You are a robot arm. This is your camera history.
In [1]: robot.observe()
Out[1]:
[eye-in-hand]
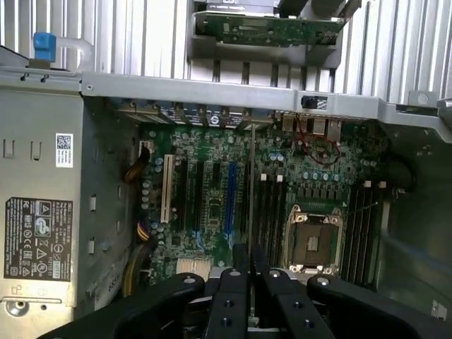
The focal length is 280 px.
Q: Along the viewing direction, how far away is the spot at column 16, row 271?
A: 21.4 cm
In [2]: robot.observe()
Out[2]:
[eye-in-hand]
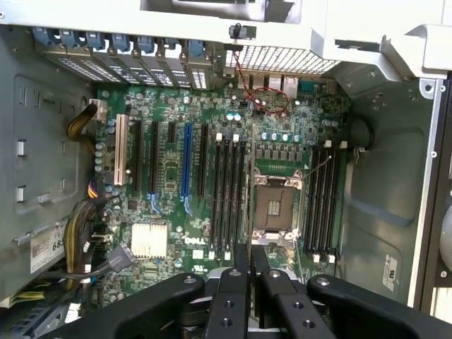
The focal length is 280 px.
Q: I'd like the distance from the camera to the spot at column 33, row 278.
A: 25.9 cm
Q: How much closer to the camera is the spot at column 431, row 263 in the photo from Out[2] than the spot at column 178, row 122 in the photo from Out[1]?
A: 11.4 cm
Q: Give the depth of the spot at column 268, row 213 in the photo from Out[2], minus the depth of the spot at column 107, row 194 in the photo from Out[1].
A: 9.3 cm
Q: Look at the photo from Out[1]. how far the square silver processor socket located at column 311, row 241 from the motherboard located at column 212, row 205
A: 14.1 cm
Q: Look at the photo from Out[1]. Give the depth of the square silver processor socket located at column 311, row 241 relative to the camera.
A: 37.2 cm
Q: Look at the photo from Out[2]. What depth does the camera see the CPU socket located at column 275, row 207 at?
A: 36.5 cm
